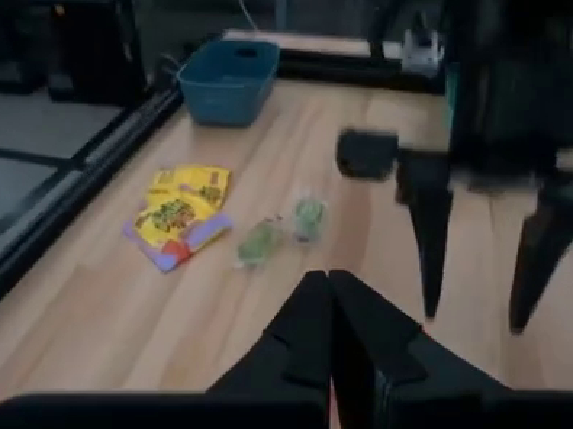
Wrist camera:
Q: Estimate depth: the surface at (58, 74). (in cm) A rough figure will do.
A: 244
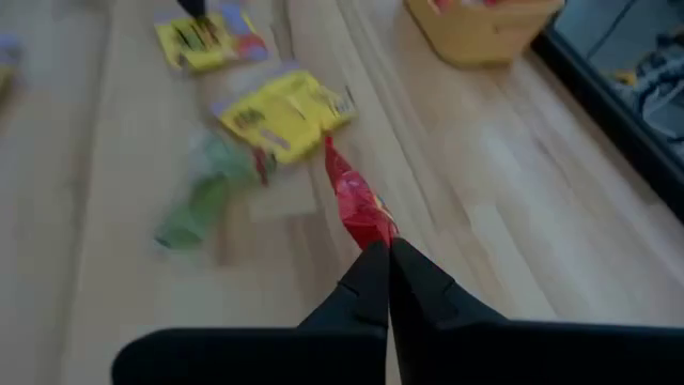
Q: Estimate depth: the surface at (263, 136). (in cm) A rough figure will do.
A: 24
